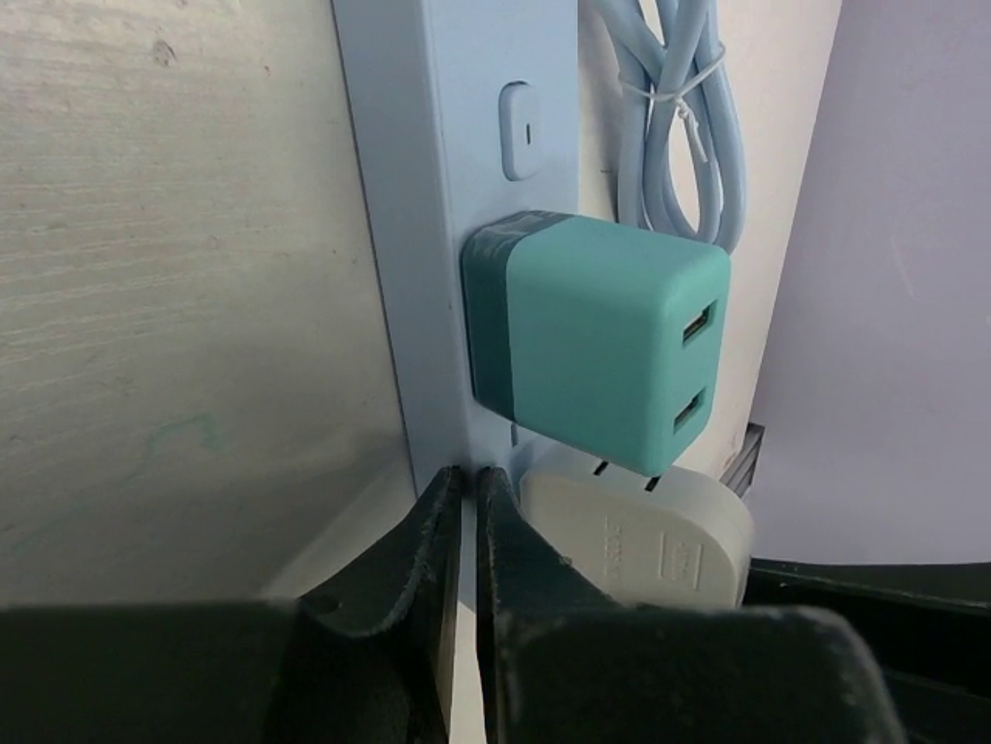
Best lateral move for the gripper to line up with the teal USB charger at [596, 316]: right.
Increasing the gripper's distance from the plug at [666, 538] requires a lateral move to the left.
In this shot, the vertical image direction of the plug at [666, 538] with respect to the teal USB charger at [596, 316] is down.
